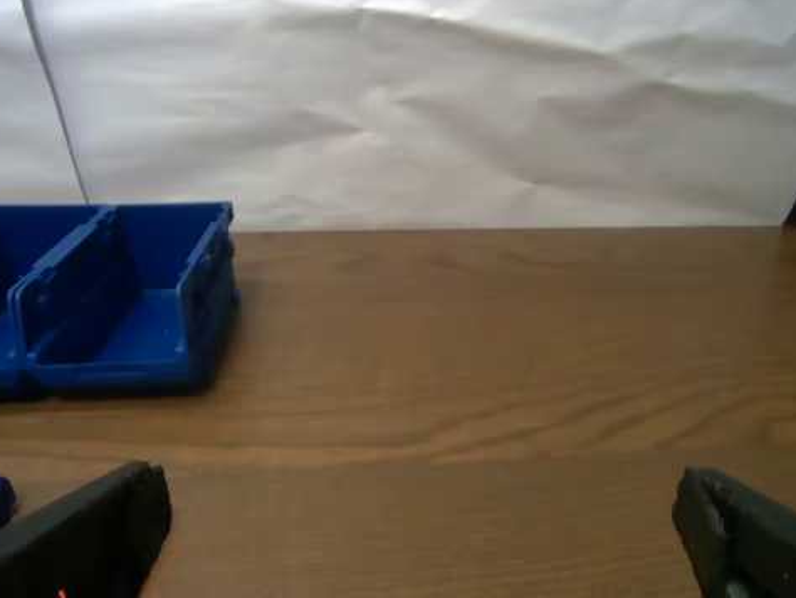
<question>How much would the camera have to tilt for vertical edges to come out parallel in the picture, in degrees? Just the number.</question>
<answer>30</answer>
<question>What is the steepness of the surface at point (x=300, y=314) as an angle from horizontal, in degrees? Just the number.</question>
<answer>0</answer>
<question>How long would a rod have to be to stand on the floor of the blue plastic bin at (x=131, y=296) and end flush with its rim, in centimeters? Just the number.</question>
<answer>8.1</answer>
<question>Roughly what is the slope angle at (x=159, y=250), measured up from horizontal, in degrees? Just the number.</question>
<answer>90</answer>
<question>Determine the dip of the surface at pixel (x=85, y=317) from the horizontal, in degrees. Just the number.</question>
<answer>89</answer>
